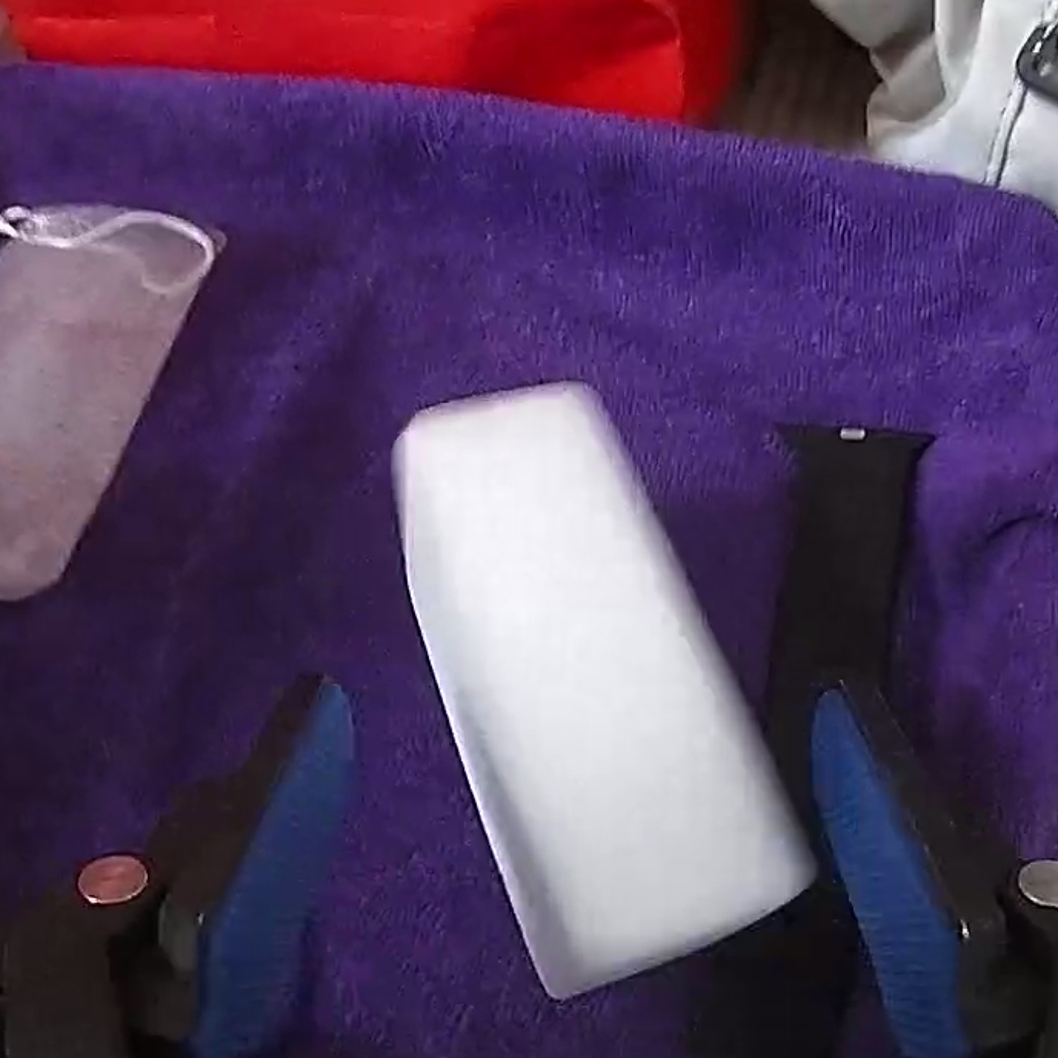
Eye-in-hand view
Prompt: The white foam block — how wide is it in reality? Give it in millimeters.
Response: Side to side, the width of the white foam block is about 35 millimetres.

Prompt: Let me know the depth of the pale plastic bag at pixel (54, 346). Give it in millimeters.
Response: The depth of the pale plastic bag at pixel (54, 346) is 212 millimetres.

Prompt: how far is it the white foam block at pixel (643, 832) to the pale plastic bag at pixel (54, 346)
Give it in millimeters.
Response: The 3D distance between the white foam block at pixel (643, 832) and the pale plastic bag at pixel (54, 346) comes to 190 millimetres.

